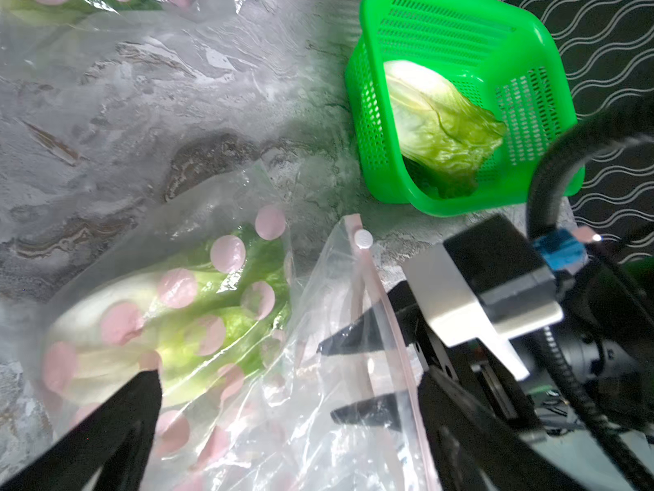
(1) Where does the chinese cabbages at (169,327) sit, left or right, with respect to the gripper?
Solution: left
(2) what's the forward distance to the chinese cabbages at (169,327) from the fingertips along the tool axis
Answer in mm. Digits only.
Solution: 95
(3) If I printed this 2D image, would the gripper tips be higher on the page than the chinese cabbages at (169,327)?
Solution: no
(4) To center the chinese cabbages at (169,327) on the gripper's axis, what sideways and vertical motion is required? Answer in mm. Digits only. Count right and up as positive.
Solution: [-95, -69]
